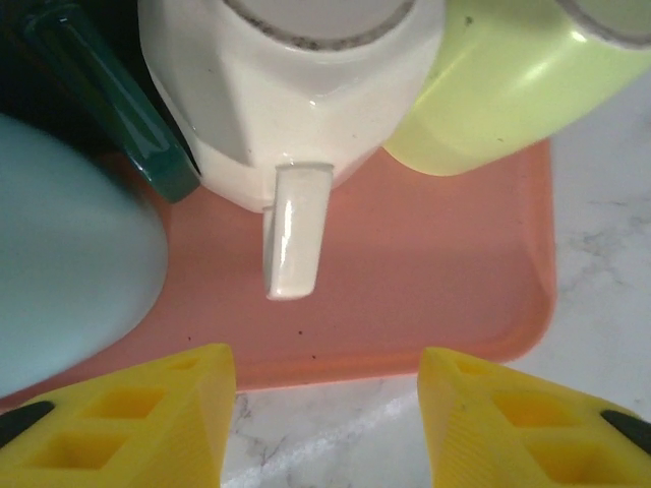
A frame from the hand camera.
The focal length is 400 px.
Q: Trimming the picture from its left side, which would disappear sooner: the lime mug at (510,90) or the blue mug at (62,265)?
A: The blue mug
Q: Answer true or false: the cream mug at (295,90) is to the left of the blue mug at (62,265).
A: False
Q: Which side of the frame should the arm head for if it wants to touch the lime mug at (510,90): left or right?
A: Right
